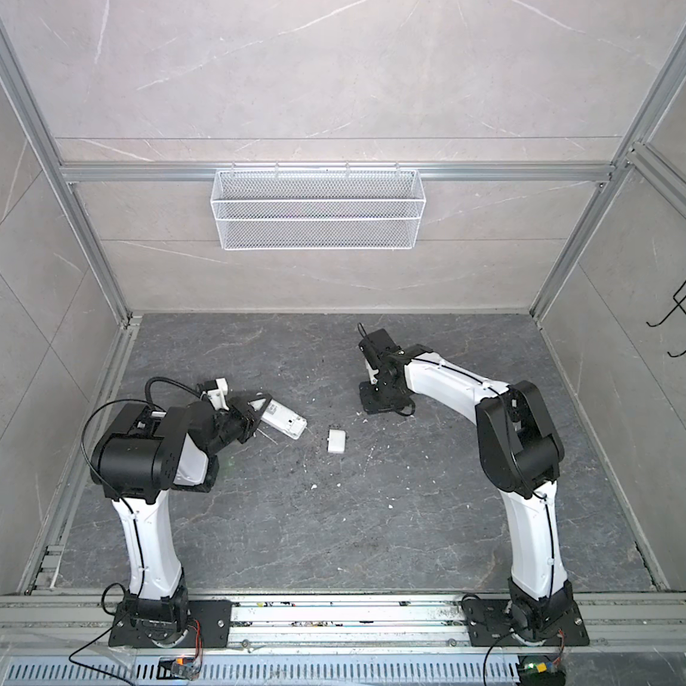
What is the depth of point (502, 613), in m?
0.756
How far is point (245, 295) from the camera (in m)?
1.223
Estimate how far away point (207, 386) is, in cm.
94.3
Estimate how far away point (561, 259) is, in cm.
111.7
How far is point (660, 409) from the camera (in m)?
0.852
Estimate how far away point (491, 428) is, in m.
0.560
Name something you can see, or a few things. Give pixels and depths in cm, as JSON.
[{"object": "white battery cover", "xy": [335, 442], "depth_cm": 97.0}, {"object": "white wire mesh basket", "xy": [298, 216], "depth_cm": 95.5}, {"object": "aluminium front rail", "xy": [618, 624], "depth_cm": 76.4}]
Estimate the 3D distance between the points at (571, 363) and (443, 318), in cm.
34.3
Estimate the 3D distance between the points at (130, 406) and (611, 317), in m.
1.027
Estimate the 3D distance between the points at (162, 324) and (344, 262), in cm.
52.9
